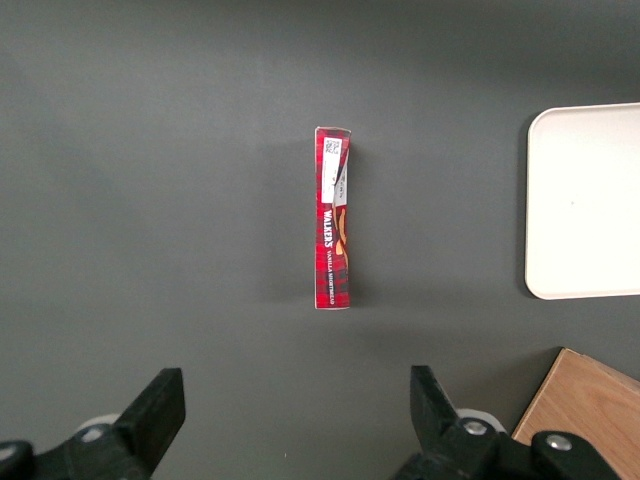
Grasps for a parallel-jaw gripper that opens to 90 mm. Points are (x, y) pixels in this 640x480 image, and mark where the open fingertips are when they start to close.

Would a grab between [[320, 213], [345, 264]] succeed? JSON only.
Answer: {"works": false, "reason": "too_narrow"}

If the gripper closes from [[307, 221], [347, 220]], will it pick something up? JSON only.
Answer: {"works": true}

